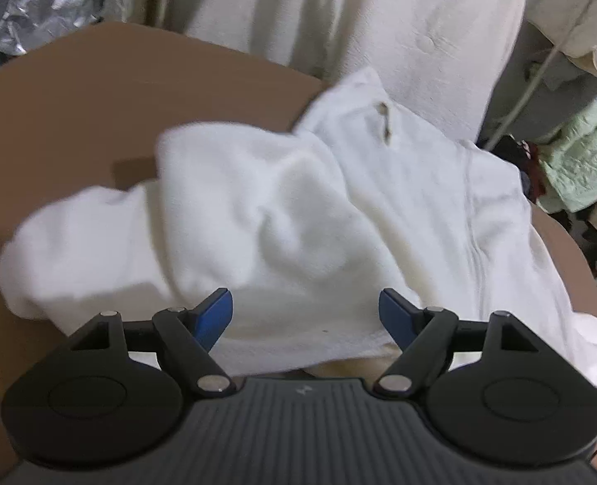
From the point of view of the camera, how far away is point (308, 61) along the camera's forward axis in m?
0.68

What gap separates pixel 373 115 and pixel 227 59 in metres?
0.28

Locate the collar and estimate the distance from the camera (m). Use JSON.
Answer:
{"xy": [383, 120], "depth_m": 0.458}

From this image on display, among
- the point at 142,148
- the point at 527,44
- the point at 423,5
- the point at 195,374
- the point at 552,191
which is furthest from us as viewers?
the point at 552,191

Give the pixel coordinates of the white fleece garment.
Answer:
(281,222)

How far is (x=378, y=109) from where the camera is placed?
1.541 feet

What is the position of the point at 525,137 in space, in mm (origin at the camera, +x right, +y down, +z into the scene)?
(775, -350, 794)

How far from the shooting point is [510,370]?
0.185ft

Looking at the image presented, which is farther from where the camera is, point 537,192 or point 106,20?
point 537,192

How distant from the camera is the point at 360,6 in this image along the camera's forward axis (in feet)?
1.71

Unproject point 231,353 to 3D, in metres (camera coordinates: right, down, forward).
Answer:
(-0.040, 0.067, 0.174)

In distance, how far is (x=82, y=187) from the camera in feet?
0.73

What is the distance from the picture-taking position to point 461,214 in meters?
0.41

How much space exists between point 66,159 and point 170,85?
0.20 meters

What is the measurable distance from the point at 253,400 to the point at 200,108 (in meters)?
0.37

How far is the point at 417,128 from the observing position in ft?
1.62

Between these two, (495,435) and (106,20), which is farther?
(106,20)

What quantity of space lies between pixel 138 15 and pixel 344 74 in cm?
74.5

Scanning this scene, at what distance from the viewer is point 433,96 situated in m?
0.68
